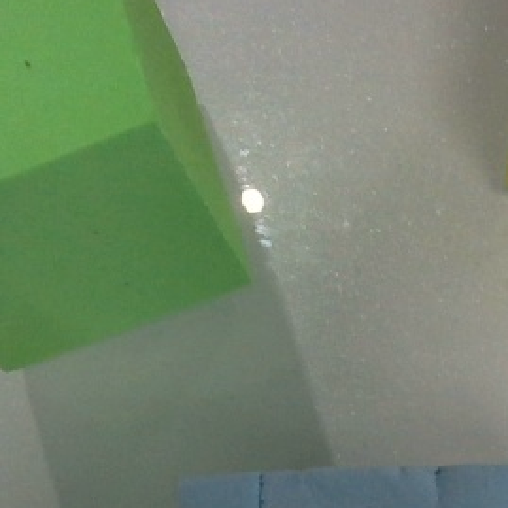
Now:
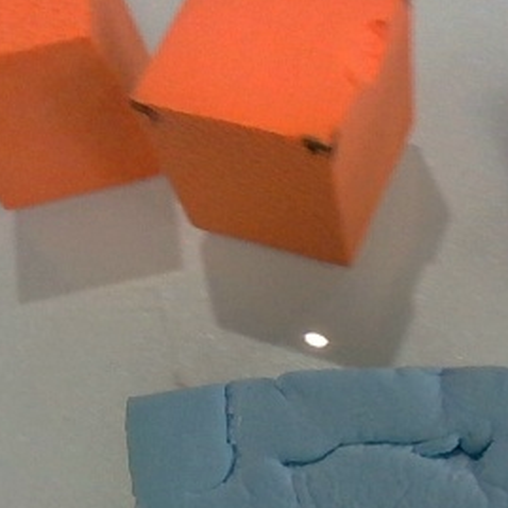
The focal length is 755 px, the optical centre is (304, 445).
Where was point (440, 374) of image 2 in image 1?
moved
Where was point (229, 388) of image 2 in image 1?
moved
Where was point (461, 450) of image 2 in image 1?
moved
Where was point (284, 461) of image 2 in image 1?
moved
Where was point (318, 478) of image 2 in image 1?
moved
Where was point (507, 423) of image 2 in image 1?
moved
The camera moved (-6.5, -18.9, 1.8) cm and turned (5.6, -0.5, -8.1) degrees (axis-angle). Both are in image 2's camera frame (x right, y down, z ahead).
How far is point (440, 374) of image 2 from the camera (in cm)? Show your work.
Same point in image 1: it moved, so can't triangulate
Estimated depth ≈ 7.6 cm
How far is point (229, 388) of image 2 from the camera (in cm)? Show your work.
Same point in image 1: it moved, so can't triangulate
Estimated depth ≈ 7.9 cm
